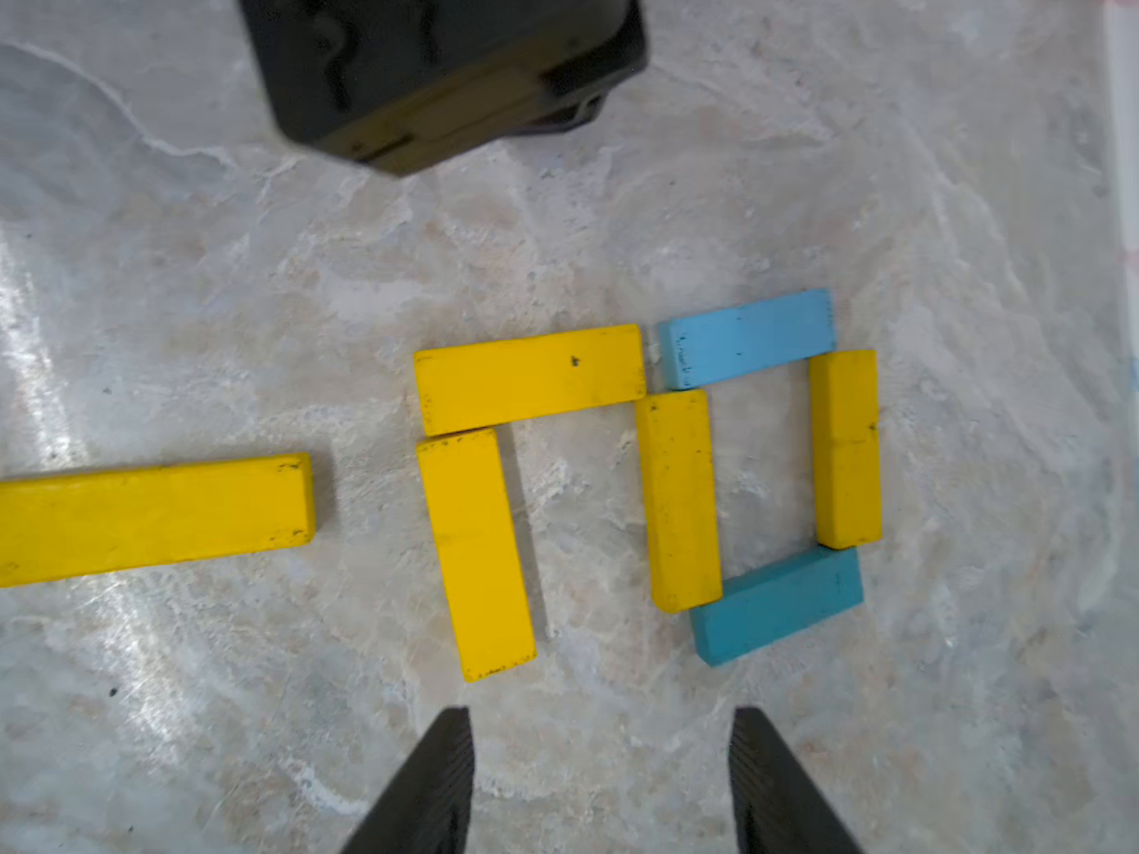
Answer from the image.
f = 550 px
The yellow bar seen at (497, 383) length?
(A) 9.0 cm (B) 5.5 cm (C) 14.7 cm (D) 3.4 cm
A
What's the depth to the yellow bar seen at (497, 383)?
(A) 34.5 cm (B) 13.4 cm (C) 55.4 cm (D) 21.5 cm
D
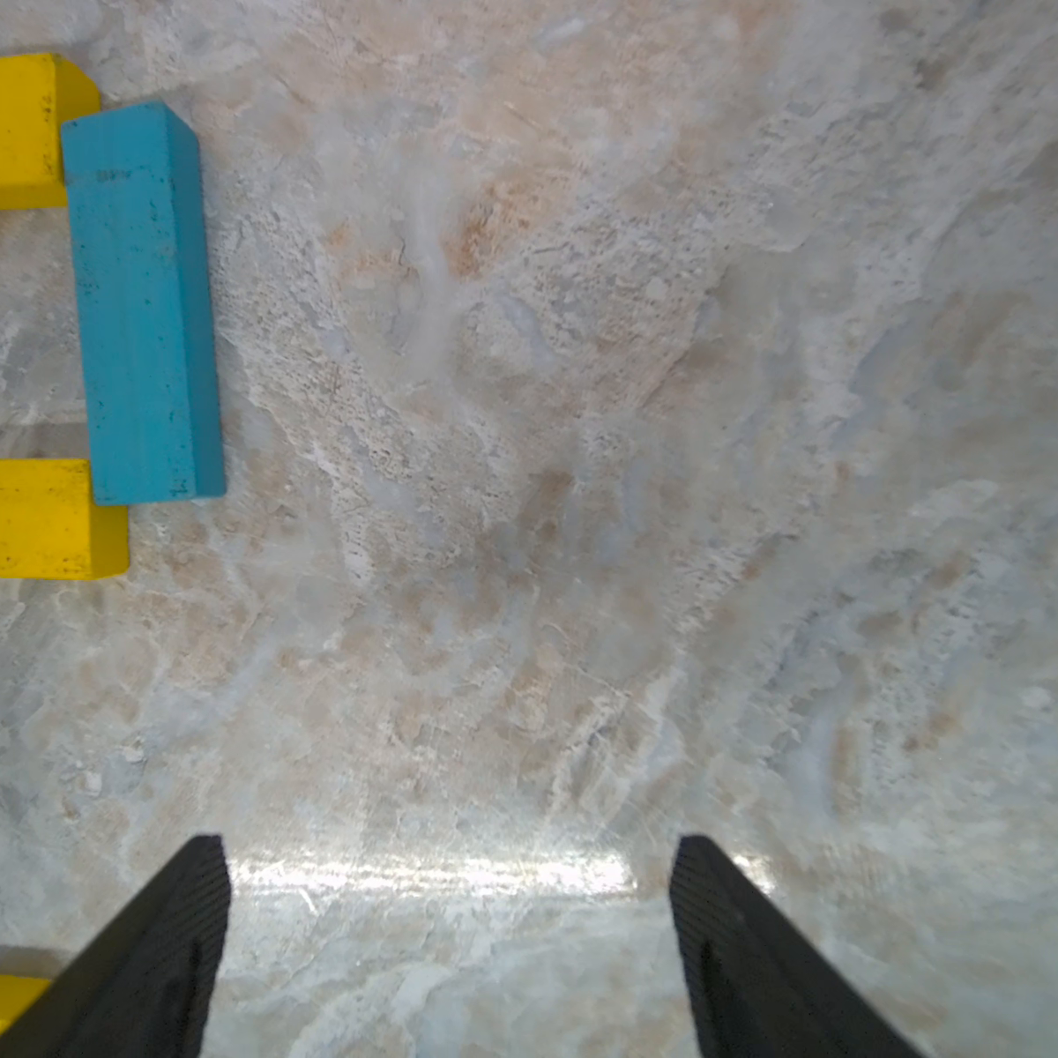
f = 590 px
What's the depth to the teal block seen at (131, 152)?
(A) 9.0 cm (B) 5.6 cm (C) 14.5 cm
C
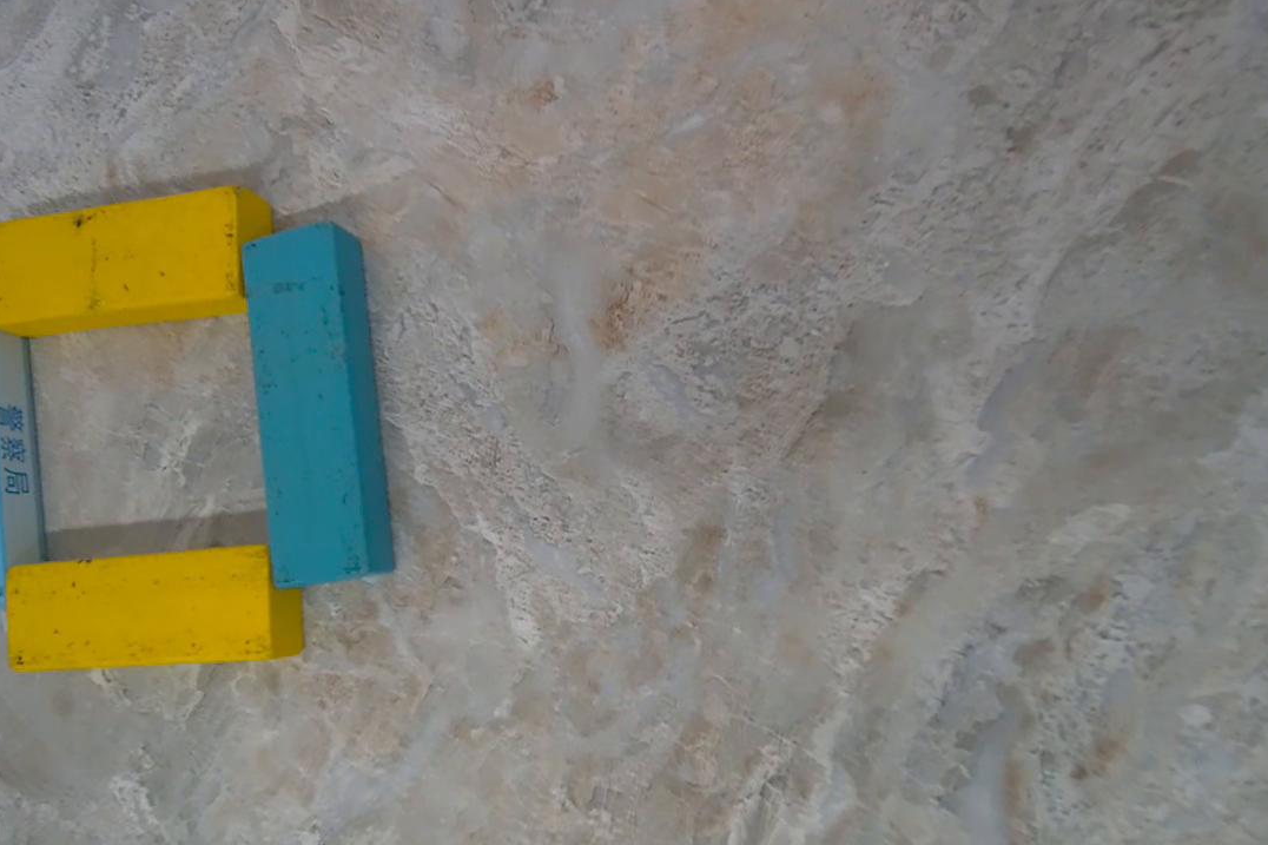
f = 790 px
What's the depth to the teal block seen at (310, 354)?
(A) 12.2 cm (B) 21.4 cm
B
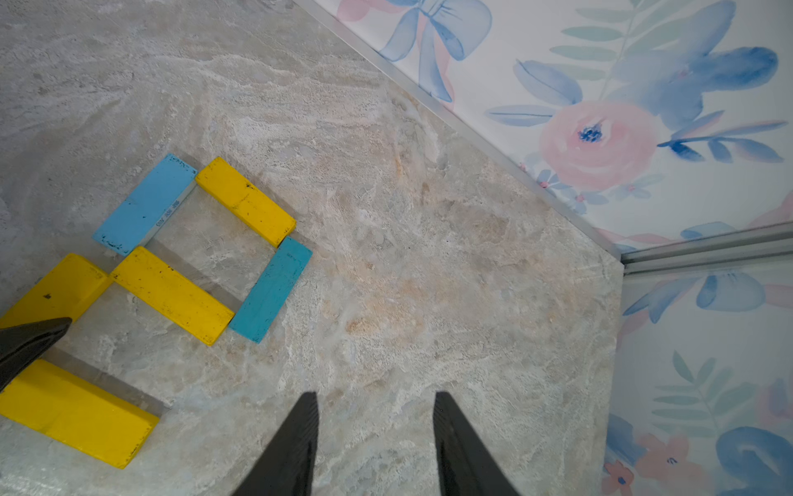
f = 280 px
What's the depth to the light blue bar seen at (138, 218)?
(A) 10.9 cm (B) 47.7 cm (C) 22.8 cm (D) 5.2 cm
C
